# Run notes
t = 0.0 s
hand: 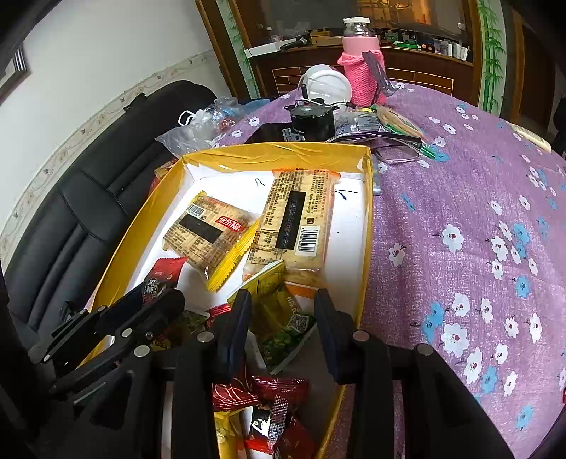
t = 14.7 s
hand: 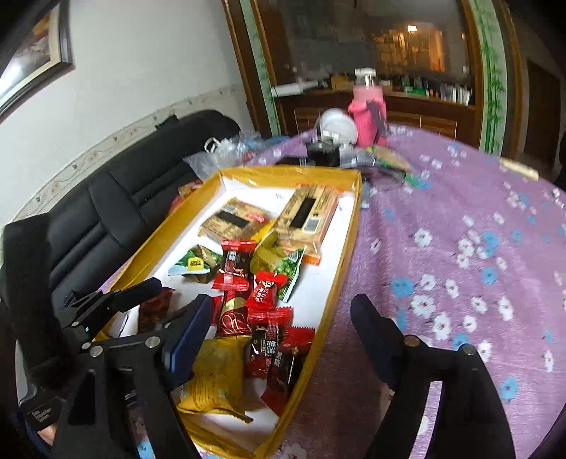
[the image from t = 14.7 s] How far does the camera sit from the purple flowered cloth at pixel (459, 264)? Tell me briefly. About 0.179 metres from the camera.
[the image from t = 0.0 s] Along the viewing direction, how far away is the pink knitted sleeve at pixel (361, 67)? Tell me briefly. 0.269 metres or so.
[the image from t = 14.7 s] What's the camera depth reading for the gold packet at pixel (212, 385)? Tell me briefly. It's roughly 0.118 metres from the lens.
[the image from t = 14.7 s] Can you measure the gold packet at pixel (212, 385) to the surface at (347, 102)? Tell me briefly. Around 1.260 metres.
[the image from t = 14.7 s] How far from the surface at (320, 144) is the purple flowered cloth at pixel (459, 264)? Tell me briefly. Roughly 0.290 metres in a straight line.
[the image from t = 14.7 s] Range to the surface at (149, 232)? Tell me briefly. It's about 0.908 metres away.
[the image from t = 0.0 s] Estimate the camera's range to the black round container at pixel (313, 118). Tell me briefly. Depth: 0.241 metres.
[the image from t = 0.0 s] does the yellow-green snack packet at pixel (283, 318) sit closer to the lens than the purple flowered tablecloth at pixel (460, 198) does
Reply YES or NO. YES
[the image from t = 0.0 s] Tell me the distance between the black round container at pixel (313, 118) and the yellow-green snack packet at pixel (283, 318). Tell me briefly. The distance is about 0.231 metres.
